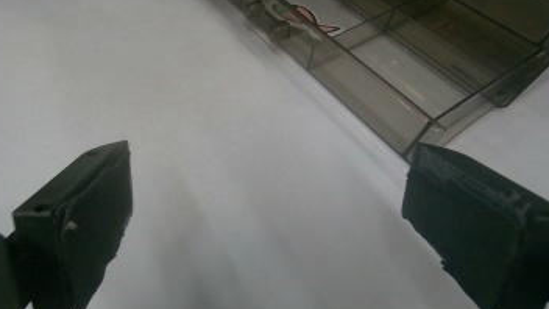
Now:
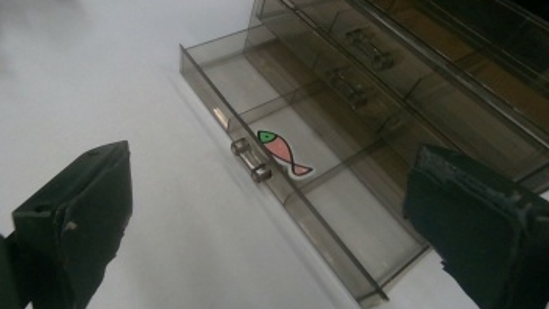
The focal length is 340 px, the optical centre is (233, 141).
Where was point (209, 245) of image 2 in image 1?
[221, 107]
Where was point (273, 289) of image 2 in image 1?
[298, 146]
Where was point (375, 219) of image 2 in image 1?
[420, 81]
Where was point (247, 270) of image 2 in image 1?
[266, 129]
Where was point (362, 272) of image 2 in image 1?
[408, 104]
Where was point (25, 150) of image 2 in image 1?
[21, 31]
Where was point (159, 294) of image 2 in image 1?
[163, 151]
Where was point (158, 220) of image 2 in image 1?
[162, 85]
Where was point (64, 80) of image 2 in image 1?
out of view
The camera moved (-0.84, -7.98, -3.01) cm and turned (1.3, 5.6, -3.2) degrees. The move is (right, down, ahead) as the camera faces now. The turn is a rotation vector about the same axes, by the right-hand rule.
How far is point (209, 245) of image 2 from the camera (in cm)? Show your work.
Same point in image 1: (221, 107)
Lens distortion: small
Corrected for the turn = (221, 107) rotated by (-1.3, -5.6, 3.2) degrees = (189, 113)
Disparity in y = 113 - 245 = -132 px
Pixels from centre = 113 - 141 = -28 px
Depth = (focal length * move down - pixels from centre * move ahead) / disparity = (340 * (-7.98) - (-28) * (-3.01)) / (-132) = (-2713.2 - 84.28) / (-132) = -2797.48 / (-132) = 21.2 cm
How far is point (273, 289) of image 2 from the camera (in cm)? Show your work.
Same point in image 1: (298, 146)
Lens distortion: small
Corrected for the turn = (298, 146) rotated by (-1.3, -5.6, 3.2) degrees = (264, 156)
Disparity in y = 156 - 289 = -133 px
Pixels from centre = 156 - 141 = 15 px
Depth = (focal length * move down - pixels from centre * move ahead) / disparity = (340 * (-7.98) - 15 * (-3.01)) / (-133) = (-2713.2 - (-45.15)) / (-133) = -2668.05 / (-133) = 20.1 cm
